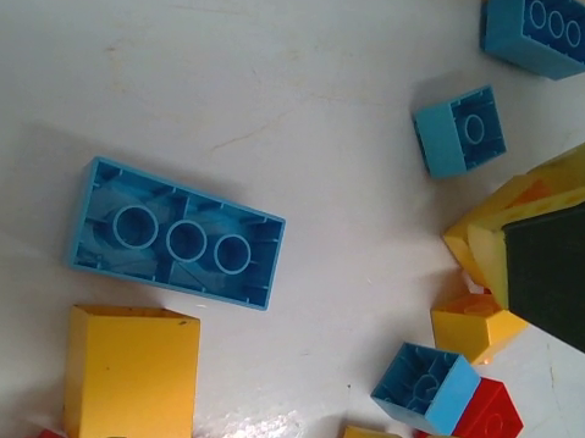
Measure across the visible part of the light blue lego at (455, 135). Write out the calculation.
True span ≈ 3.7 cm
Endpoints: (421, 148), (499, 121)
Span in the image = sqrt((499 - 421)^2 + (148 - 121)^2) = 83 px
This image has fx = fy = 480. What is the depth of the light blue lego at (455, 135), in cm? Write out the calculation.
Depth = focal length * true span / span in the image = 480 * 3.7 / 83 = 21.4 cm
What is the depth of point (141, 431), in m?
0.133
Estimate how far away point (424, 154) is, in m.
0.226
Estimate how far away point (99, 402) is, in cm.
12.7
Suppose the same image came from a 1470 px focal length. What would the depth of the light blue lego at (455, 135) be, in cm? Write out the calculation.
Depth = focal length * true span / span in the image = 1470 * 3.7 / 83 = 65.5 cm
